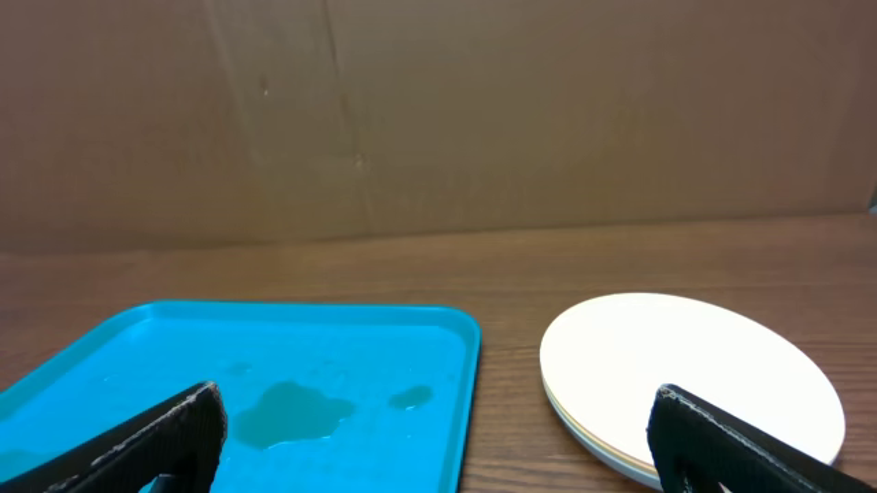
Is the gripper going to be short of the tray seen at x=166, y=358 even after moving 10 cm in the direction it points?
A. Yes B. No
A.
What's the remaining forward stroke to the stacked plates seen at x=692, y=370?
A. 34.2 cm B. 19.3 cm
B.
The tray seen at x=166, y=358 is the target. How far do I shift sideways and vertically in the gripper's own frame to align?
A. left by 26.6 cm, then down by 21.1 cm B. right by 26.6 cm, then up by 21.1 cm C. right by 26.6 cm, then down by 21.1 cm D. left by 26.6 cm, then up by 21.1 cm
A.
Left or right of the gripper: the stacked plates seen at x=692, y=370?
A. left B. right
B.
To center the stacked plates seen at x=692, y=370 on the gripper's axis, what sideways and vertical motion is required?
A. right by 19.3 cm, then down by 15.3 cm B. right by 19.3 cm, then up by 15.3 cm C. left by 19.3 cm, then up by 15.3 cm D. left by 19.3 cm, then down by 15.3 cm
A.
